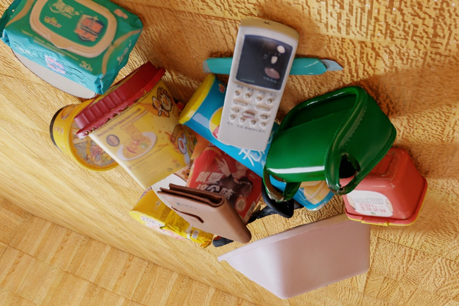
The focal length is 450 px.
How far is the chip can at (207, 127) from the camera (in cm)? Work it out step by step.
Opposite edges: (193, 92), (316, 210)
Real span parallel to the image plane: about 21.5 cm
Span in the image = sqrt((316 - 193)^2 + (210 - 92)^2) = 170 px
Depth = focal length * real span / span in the image = 450 * 21.5 / 170 = 56.9 cm
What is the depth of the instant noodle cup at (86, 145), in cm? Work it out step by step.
Opposite edges: (69, 104), (96, 171)
Real span parallel to the image plane: about 12.3 cm
Span in the image = sqrt((96 - 69)^2 + (171 - 104)^2) = 72 px
Depth = focal length * real span / span in the image = 450 * 12.3 / 72 = 76.9 cm
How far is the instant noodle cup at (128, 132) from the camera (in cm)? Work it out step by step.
Opposite edges: (111, 86), (173, 173)
Real span parallel to the image plane: about 13.6 cm
Span in the image = sqrt((173 - 111)^2 + (173 - 86)^2) = 107 px
Depth = focal length * real span / span in the image = 450 * 13.6 / 107 = 57.2 cm
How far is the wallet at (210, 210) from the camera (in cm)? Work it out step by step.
Opposite edges: (157, 194), (246, 224)
Real span parallel to the image plane: about 13.5 cm
Span in the image = sqrt((246 - 157)^2 + (224 - 194)^2) = 94 px
Depth = focal length * real span / span in the image = 450 * 13.5 / 94 = 64.6 cm
